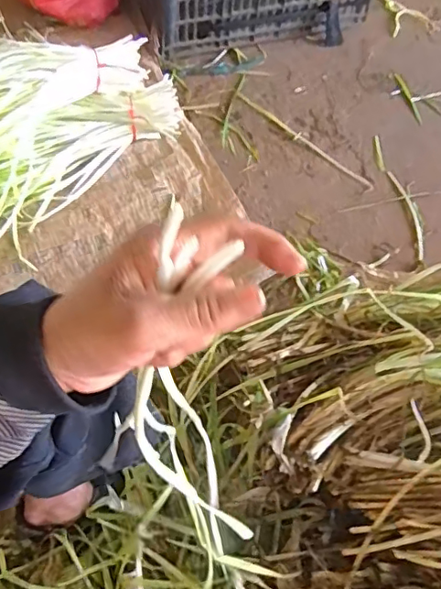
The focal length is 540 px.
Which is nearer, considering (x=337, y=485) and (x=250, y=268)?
(x=337, y=485)

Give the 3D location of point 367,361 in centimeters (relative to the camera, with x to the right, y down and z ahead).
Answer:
(18.1, 8.4, 70.7)

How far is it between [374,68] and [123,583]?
1.17m

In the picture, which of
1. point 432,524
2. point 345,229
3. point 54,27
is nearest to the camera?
point 432,524

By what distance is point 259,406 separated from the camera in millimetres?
665

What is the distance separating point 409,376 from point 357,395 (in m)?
0.06

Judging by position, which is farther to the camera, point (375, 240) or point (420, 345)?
point (375, 240)

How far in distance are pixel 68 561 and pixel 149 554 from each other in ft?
0.33

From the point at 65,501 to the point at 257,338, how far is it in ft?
1.05

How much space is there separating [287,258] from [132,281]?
7.3cm

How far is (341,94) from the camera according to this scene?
123.2 centimetres

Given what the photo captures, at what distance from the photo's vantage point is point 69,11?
1246 millimetres

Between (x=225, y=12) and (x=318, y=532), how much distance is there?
1.05 m

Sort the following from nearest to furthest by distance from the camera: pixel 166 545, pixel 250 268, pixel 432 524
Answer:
pixel 432 524 → pixel 166 545 → pixel 250 268

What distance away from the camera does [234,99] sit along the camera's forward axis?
1.18 meters

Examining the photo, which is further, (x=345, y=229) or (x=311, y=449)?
(x=345, y=229)

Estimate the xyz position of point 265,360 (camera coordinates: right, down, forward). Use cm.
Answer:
(5.6, 8.5, 71.2)

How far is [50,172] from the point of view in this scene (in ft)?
3.30

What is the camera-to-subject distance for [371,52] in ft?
4.30

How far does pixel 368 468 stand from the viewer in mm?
635

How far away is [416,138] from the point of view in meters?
1.17

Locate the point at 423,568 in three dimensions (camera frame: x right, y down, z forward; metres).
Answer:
(0.204, 0.279, 0.579)

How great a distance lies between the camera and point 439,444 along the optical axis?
652 mm
